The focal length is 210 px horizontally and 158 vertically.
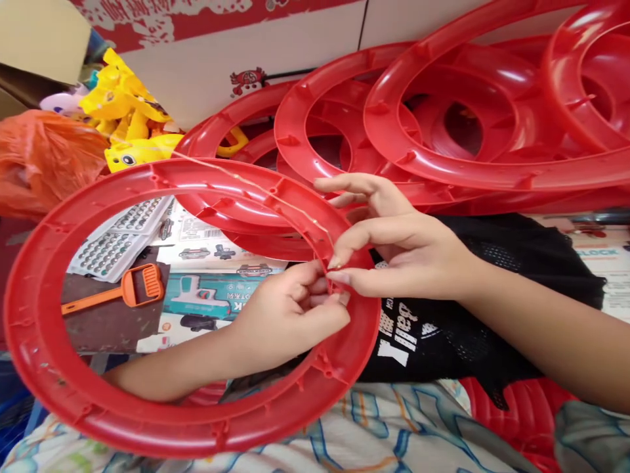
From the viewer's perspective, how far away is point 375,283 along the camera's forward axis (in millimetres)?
131

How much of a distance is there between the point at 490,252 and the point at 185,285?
1.155 feet

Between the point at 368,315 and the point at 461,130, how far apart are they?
39.9 cm

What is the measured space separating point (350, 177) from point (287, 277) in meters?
0.10

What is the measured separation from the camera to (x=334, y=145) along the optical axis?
0.37m

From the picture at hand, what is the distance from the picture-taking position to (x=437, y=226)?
136 millimetres

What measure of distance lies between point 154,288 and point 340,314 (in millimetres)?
266

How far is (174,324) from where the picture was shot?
0.818ft

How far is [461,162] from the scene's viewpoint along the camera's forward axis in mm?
230

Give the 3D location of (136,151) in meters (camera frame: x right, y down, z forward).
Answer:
(-0.270, -0.171, 0.289)

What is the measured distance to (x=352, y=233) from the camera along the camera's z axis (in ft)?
0.44

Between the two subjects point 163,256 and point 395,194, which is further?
point 163,256

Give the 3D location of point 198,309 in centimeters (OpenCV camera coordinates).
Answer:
(-15.1, 12.5, 25.6)

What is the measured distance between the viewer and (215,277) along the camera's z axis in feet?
0.90

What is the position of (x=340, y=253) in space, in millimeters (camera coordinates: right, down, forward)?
(15, 15, 137)

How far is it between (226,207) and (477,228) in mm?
266

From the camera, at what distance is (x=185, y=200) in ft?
0.85

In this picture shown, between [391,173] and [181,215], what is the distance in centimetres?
31.7

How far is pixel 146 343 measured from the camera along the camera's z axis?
241 millimetres
